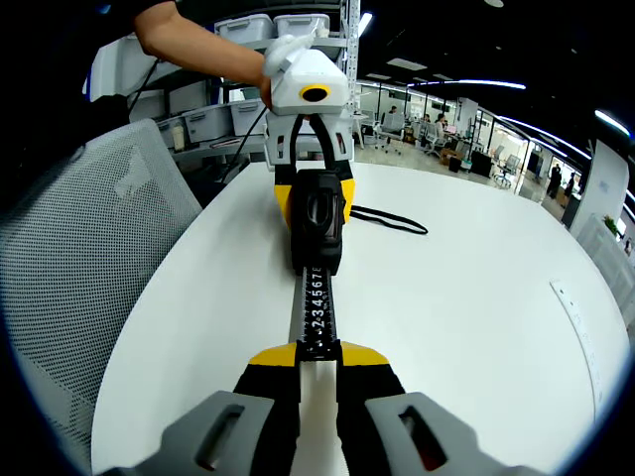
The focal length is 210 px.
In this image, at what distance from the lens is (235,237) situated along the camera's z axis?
24.5 cm

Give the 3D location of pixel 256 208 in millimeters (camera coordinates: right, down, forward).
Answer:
(-98, -55, 304)

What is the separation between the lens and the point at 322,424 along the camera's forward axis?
0.095m

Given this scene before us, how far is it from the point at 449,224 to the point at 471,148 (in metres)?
5.010

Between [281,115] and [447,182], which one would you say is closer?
[281,115]

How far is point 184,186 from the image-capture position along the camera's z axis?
28.3 centimetres

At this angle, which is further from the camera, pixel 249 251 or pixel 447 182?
pixel 447 182

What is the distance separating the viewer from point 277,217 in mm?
285

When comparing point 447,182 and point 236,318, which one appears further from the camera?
point 447,182

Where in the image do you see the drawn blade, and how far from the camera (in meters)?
[317, 301], 0.149 meters

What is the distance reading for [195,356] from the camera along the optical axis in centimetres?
12.4

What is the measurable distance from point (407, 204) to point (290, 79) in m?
0.275

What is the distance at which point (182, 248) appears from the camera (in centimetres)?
22.4

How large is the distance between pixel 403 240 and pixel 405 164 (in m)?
3.652

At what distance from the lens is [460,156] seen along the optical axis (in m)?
3.568

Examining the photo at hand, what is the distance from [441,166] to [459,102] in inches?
108.24

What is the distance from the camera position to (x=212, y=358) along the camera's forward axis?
0.411 feet

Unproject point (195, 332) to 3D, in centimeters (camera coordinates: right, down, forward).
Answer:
(-10.3, 7.2, 14.0)
